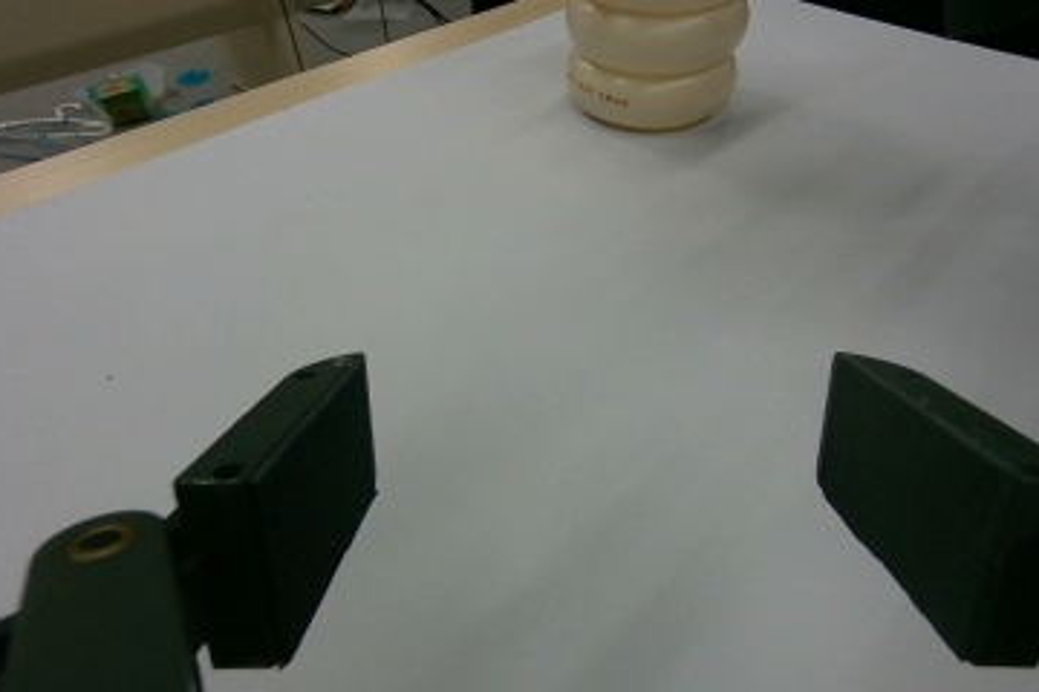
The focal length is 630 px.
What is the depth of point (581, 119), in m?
0.39
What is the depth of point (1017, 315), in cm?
26.1
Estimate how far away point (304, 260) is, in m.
0.29
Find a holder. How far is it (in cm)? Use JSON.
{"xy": [653, 67], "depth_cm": 33.8}
